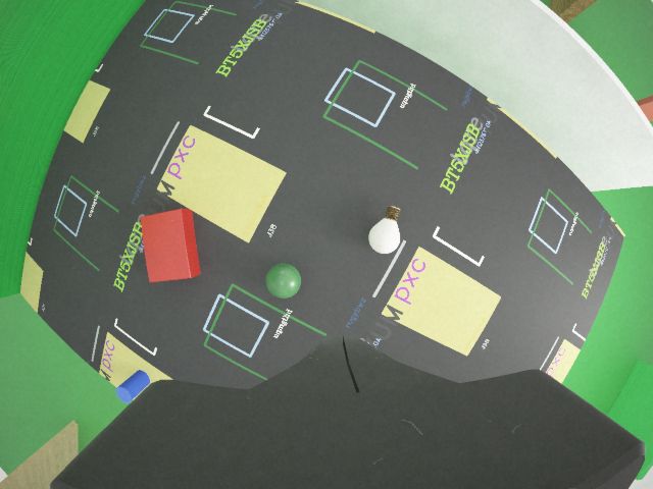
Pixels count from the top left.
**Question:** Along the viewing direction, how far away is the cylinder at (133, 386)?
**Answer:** 33.1 centimeters

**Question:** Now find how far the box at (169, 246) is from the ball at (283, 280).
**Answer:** 15.4 centimeters

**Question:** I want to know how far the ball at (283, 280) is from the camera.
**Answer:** 32.7 centimeters

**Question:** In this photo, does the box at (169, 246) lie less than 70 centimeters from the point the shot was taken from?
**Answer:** yes

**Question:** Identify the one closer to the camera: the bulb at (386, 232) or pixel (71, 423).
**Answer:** the bulb at (386, 232)

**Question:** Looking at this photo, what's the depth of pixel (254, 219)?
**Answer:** 36.4 centimeters

